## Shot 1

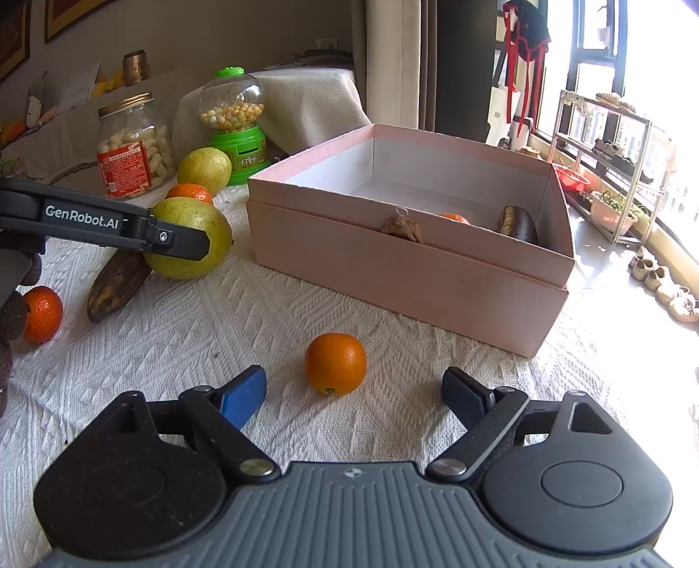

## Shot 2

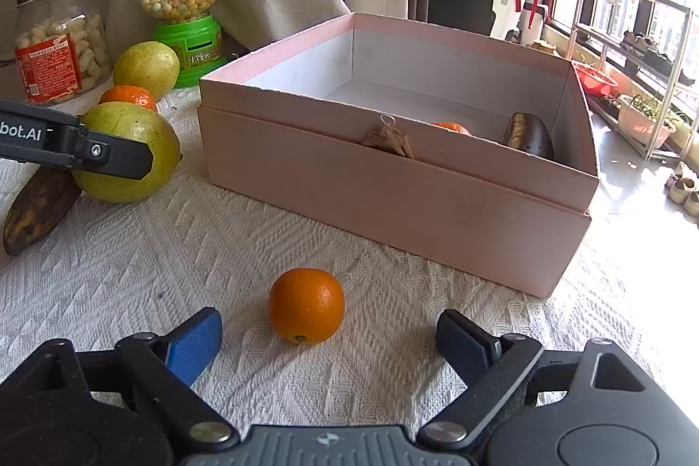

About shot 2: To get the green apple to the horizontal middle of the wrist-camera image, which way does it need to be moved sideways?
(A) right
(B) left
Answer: (A)
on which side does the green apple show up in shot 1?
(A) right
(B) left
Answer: (B)
